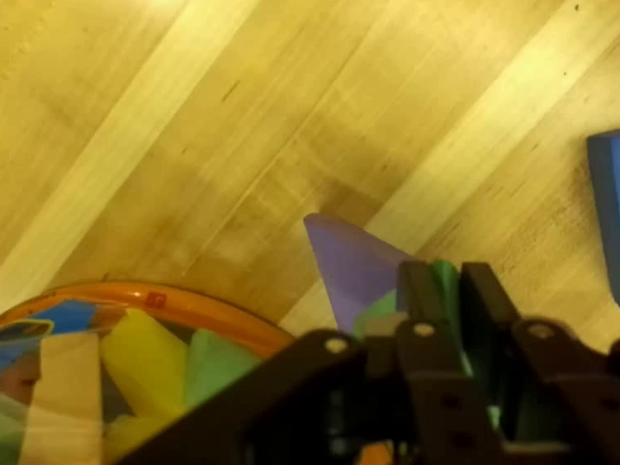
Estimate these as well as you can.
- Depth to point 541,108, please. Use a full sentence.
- Point 541,108 lies at roughly 26.3 centimeters from the camera.
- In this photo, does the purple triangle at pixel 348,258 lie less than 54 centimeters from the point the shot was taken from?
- Yep
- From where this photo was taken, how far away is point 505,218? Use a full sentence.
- The camera is separated from point 505,218 by 27.3 centimeters.
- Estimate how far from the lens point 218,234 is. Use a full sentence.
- In this image, the depth of point 218,234 is roughly 30.6 centimeters.
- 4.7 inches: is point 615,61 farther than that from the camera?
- Yep
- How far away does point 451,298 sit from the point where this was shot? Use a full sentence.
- The z-distance from the camera to point 451,298 is 16.1 centimeters.
